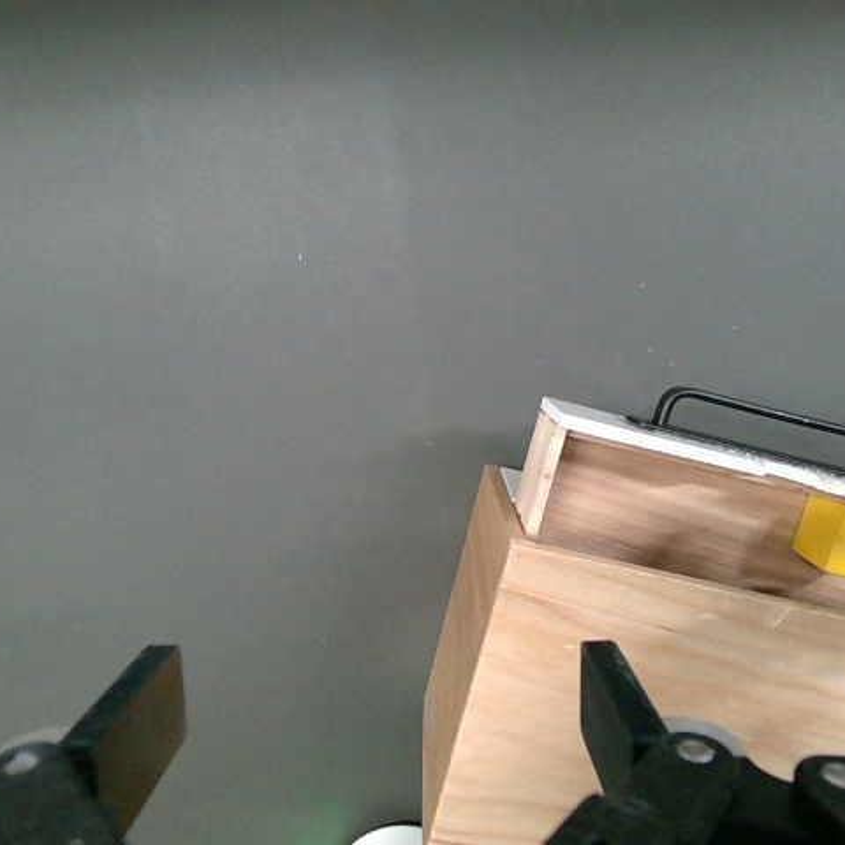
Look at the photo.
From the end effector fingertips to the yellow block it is 17 inches.
